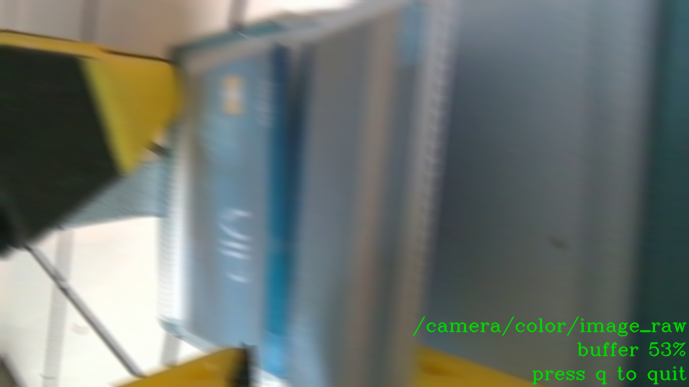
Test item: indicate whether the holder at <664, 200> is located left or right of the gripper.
right

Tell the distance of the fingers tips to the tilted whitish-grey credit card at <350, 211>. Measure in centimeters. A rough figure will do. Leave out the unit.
3

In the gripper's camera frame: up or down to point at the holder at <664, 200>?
up

